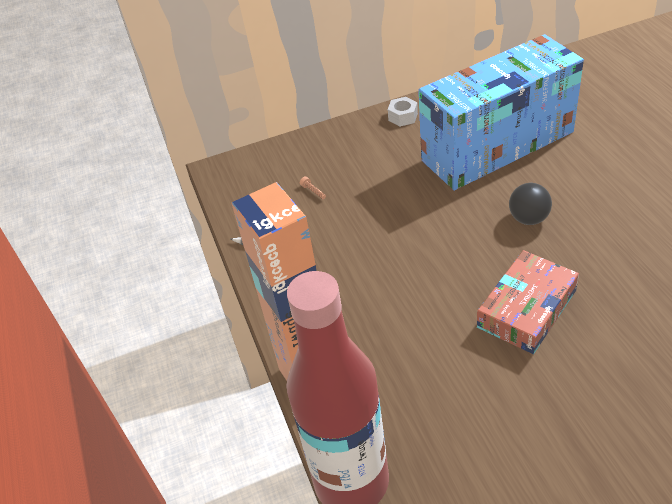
### How far is the nut near column 402, row 111 from me, looking through this camera? Answer in cm. No need to be exact. Format: JSON
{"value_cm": 91}

### Estimate how far from the lens the bottle near column 334, row 398 is. Answer in cm. No need to be exact. Format: JSON
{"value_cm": 49}

### Range to the box near column 499, row 110? Answer in cm. No need to be exact. Format: JSON
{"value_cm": 79}

### what depth is the ball near column 530, row 203 at
Answer in cm. No need to be exact. Format: JSON
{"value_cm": 75}

### depth of the point at column 395, row 67
Answer in cm. No need to be exact. Format: JSON
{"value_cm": 114}

### How much more distant than the point at column 356, row 444 is the point at column 557, row 152? Answer in cm. No need to be exact. Format: JSON
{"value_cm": 33}

### Estimate the distance from the camera to the point at column 554, row 115. Answer in cm. No need to be exact. Format: JSON
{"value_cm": 84}

